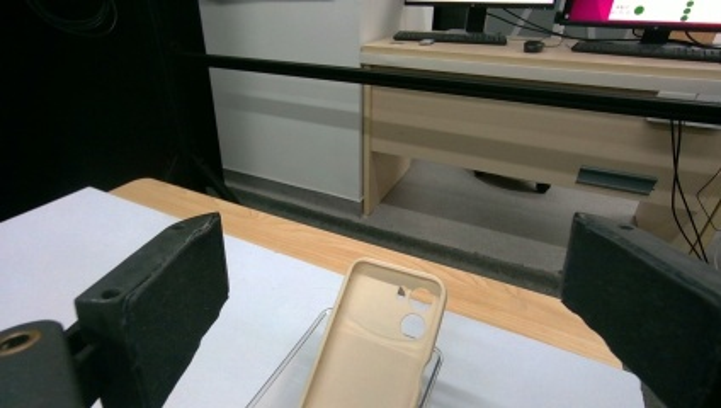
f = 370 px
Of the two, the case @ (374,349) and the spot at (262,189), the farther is the spot at (262,189).
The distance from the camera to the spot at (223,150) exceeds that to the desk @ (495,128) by two feet.
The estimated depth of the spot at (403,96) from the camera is five feet.
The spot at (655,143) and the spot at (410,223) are three feet apart.
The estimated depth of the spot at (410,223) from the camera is six feet.
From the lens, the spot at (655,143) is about four feet away.
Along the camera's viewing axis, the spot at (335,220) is six feet out.
